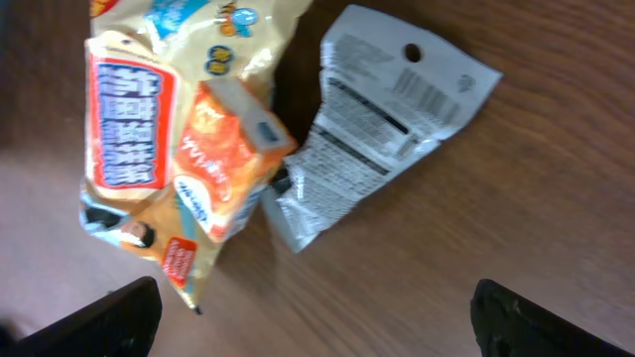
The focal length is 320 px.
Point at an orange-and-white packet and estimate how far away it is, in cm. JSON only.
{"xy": [236, 143], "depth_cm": 14.2}
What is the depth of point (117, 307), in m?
0.075
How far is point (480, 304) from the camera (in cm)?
9.0
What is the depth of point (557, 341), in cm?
6.3
